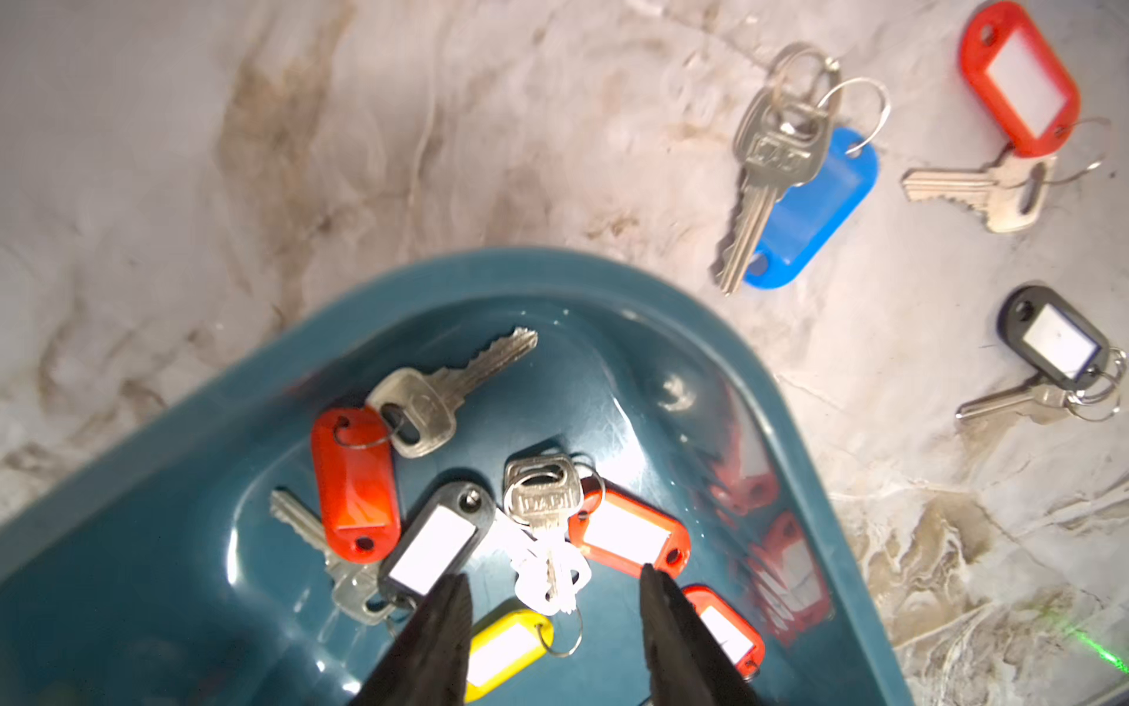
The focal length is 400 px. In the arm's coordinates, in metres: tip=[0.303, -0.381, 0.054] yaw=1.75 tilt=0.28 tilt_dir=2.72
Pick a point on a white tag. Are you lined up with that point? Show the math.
White tag: at (444, 533)
Where the gripper would land: (543, 514)
Offset right in the picture ≈ -0.030 m
Offset up in the picture ≈ -0.004 m
Picture right, in the arm's axes = (cos(yaw), sin(yaw)) = (cos(1.75), sin(1.75)) = (-0.178, 0.984)
Picture up, in the arm's axes = (-sin(yaw), cos(yaw)) = (-0.984, -0.178)
Move = offset right × picture right + offset up × picture up = -0.030 × (-0.178, 0.984) + (-0.004) × (-0.984, -0.178) = (0.009, -0.029) m
Target = tip + move = (0.303, -0.381) + (0.009, -0.029) = (0.312, -0.410) m
Distance to move = √(0.009² + (-0.029)²) = 0.030 m
Lined up (within 0.02 m)? 0.030 ≥ 0.02, so no
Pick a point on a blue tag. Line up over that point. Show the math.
Blue tag: at (813, 209)
Where the gripper would land: (543, 514)
Offset right in the picture ≈ 0.078 m
Offset up in the picture ≈ 0.085 m
Picture right, in the arm's axes = (cos(yaw), sin(yaw)) = (cos(1.75), sin(1.75)) = (-0.178, 0.984)
Picture up, in the arm's axes = (-sin(yaw), cos(yaw)) = (-0.984, -0.178)
Move = offset right × picture right + offset up × picture up = 0.078 × (-0.178, 0.984) + 0.085 × (-0.984, -0.178) = (-0.098, 0.062) m
Target = tip + move = (0.303, -0.381) + (-0.098, 0.062) = (0.205, -0.319) m
Distance to move = √((-0.098)² + 0.062²) = 0.116 m
Lined up already (within 0.02 m)? 0.116 ≥ 0.02, so no
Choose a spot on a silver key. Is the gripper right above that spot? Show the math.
Silver key: at (429, 398)
Where the gripper would land: (543, 514)
Offset right in the picture ≈ -0.032 m
Offset up in the picture ≈ 0.036 m
Picture right, in the arm's axes = (cos(yaw), sin(yaw)) = (cos(1.75), sin(1.75)) = (-0.178, 0.984)
Picture up, in the arm's axes = (-sin(yaw), cos(yaw)) = (-0.984, -0.178)
Move = offset right × picture right + offset up × picture up = -0.032 × (-0.178, 0.984) + 0.036 × (-0.984, -0.178) = (-0.030, -0.038) m
Target = tip + move = (0.303, -0.381) + (-0.030, -0.038) = (0.273, -0.419) m
Distance to move = √((-0.030)² + (-0.038)²) = 0.048 m
Lined up (within 0.02 m)? 0.048 ≥ 0.02, so no
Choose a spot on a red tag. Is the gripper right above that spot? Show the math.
Red tag: at (354, 472)
Where the gripper would land: (543, 514)
Offset right in the picture ≈ -0.054 m
Offset up in the picture ≈ 0.018 m
Picture right, in the arm's axes = (cos(yaw), sin(yaw)) = (cos(1.75), sin(1.75)) = (-0.178, 0.984)
Picture up, in the arm's axes = (-sin(yaw), cos(yaw)) = (-0.984, -0.178)
Move = offset right × picture right + offset up × picture up = -0.054 × (-0.178, 0.984) + 0.018 × (-0.984, -0.178) = (-0.008, -0.056) m
Target = tip + move = (0.303, -0.381) + (-0.008, -0.056) = (0.295, -0.437) m
Distance to move = √((-0.008)² + (-0.056)²) = 0.057 m
Lined up (within 0.02 m)? 0.057 ≥ 0.02, so no
